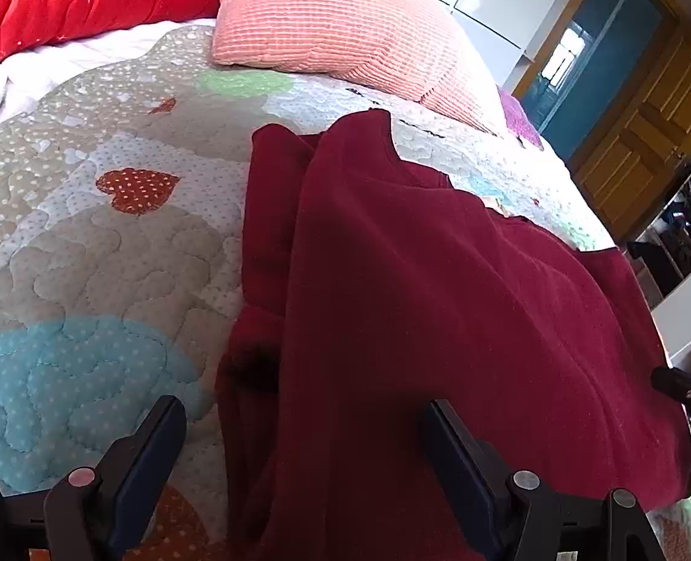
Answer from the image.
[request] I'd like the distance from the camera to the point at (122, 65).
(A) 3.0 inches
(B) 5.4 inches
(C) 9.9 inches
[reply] C
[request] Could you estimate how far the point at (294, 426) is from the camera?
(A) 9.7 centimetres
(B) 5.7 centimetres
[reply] A
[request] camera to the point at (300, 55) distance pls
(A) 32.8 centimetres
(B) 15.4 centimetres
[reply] A
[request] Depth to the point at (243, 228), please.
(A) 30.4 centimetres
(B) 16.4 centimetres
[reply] B
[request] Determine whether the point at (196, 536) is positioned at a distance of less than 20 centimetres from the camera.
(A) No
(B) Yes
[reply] B
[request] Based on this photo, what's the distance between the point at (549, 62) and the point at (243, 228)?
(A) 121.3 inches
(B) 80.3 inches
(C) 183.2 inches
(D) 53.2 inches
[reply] A
